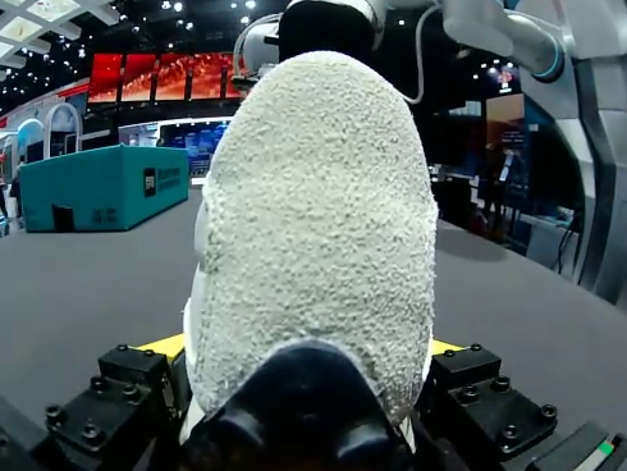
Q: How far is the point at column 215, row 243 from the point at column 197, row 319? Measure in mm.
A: around 20mm
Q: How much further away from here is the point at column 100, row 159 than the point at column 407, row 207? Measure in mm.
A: around 260mm
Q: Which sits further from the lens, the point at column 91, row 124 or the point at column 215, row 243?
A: the point at column 91, row 124
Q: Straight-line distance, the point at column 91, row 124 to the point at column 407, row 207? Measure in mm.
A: around 6222mm
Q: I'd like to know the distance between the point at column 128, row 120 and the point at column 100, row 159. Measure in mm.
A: around 5414mm
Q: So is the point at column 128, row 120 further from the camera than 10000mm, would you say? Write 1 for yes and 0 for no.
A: 0
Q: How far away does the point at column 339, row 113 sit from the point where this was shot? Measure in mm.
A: around 64mm
